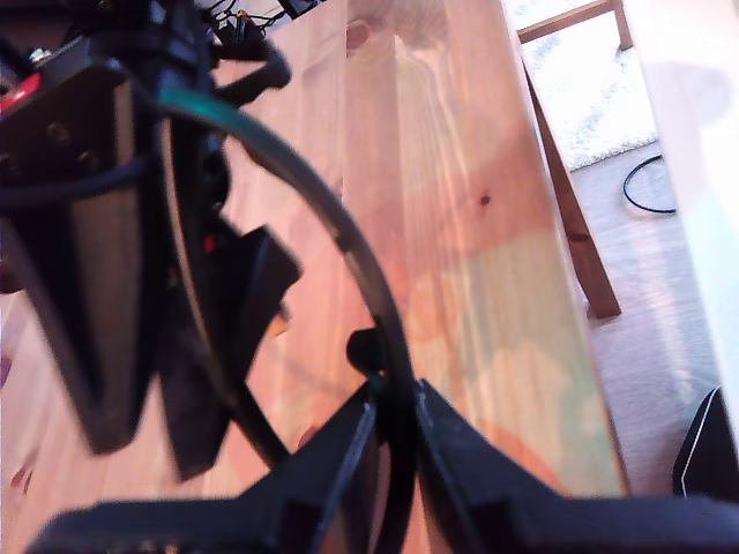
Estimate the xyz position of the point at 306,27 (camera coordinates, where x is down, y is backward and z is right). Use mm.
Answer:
(-254, -521, -70)

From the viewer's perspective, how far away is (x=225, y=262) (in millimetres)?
167

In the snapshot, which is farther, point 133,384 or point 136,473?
point 136,473

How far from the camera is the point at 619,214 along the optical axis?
1124 millimetres

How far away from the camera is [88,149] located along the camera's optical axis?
0.427 feet

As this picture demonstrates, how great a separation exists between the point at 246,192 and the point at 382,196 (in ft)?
0.47

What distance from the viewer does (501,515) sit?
0.198 feet

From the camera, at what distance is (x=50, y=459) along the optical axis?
40.8 cm

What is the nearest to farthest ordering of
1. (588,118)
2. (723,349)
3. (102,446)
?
(102,446)
(723,349)
(588,118)

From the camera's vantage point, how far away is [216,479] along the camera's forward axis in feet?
1.02

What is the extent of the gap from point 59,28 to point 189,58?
0.155 feet

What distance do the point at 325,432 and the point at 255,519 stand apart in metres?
0.05

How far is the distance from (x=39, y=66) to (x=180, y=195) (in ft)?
0.15

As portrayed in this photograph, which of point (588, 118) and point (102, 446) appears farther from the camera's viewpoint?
point (588, 118)

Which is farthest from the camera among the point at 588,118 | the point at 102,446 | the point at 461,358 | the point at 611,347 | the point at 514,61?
the point at 588,118

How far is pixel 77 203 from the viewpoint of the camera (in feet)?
0.43

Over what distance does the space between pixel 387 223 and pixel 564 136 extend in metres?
1.10

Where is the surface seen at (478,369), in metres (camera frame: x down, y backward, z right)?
(0.042, -0.256, 0.049)

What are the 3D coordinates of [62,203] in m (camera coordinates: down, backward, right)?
(-0.020, -0.132, -0.079)

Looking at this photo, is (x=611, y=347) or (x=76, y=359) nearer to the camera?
(x=76, y=359)

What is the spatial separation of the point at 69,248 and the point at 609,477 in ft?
0.67

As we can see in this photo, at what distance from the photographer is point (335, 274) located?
0.34 m

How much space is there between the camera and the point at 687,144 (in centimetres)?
24.3
